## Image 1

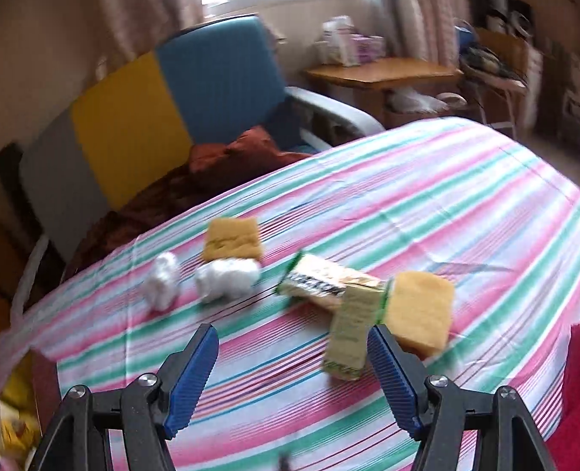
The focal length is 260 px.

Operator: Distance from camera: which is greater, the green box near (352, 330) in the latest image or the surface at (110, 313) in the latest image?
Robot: the surface at (110, 313) in the latest image
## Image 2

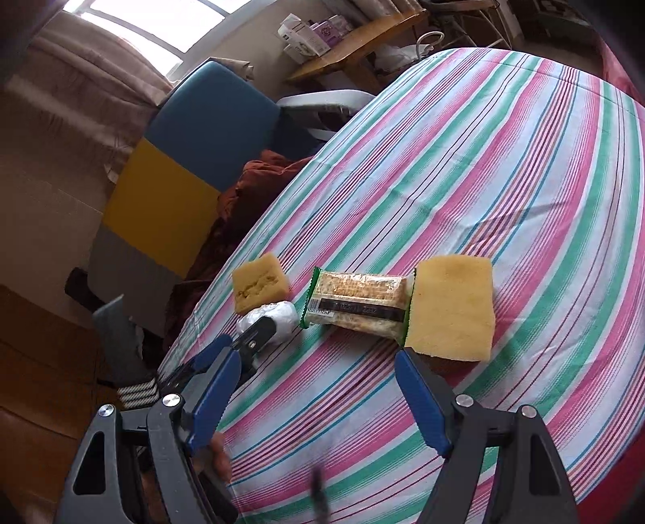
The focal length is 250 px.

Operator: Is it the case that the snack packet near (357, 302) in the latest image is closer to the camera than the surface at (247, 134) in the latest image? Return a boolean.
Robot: true
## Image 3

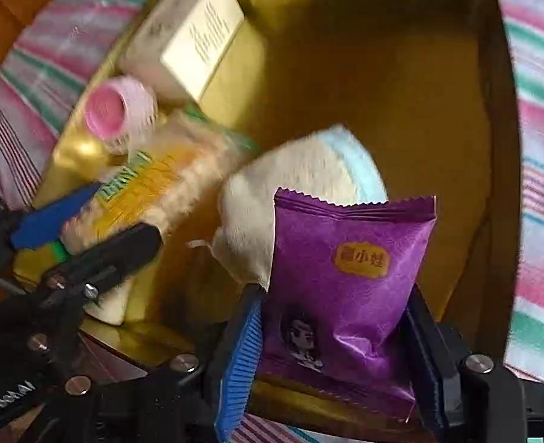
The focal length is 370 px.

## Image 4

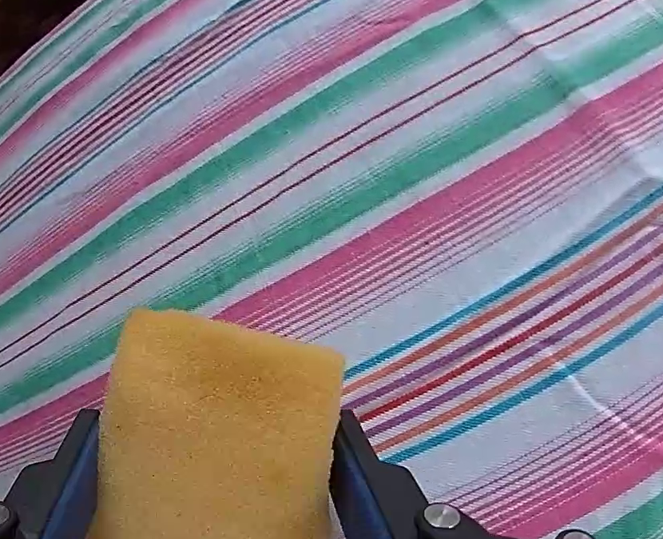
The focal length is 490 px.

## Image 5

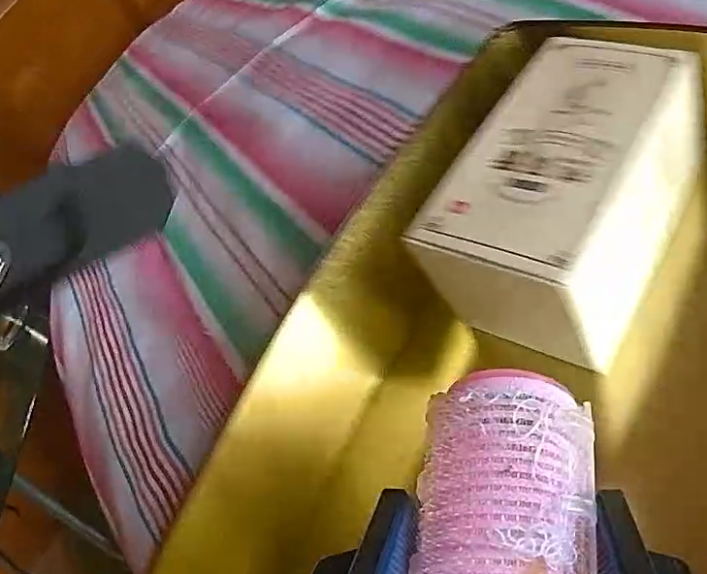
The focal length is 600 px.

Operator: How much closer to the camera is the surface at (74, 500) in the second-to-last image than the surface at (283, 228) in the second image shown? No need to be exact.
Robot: 27 centimetres
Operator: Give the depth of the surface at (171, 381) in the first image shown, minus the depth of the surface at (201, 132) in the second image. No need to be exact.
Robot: -60 centimetres
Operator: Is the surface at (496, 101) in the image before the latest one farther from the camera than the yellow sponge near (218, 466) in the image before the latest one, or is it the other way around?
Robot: the surface at (496, 101) in the image before the latest one
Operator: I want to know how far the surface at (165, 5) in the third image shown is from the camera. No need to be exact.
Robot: roughly 25 centimetres
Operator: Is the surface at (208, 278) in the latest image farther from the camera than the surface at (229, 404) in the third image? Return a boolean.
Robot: true
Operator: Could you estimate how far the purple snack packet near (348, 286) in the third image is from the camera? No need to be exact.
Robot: roughly 10 centimetres
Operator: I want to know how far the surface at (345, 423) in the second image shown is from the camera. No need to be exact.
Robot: roughly 18 centimetres
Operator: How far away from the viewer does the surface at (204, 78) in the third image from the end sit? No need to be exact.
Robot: roughly 26 centimetres
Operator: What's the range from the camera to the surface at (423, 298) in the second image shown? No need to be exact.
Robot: roughly 15 centimetres
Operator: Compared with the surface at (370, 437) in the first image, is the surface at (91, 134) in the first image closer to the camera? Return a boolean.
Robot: false
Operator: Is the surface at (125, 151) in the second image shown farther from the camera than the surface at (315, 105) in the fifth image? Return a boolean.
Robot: true
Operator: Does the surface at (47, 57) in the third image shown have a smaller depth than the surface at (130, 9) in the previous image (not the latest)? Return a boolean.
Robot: false
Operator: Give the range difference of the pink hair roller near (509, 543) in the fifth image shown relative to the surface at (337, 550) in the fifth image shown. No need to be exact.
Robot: roughly -9 centimetres
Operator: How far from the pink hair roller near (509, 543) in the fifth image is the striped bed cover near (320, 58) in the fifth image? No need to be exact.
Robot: roughly 34 centimetres
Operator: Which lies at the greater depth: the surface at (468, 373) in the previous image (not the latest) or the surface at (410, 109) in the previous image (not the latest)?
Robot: the surface at (410, 109) in the previous image (not the latest)
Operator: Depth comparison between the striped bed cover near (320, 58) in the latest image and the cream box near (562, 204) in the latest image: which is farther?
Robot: the striped bed cover
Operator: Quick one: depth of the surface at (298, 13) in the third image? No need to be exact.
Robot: roughly 26 centimetres
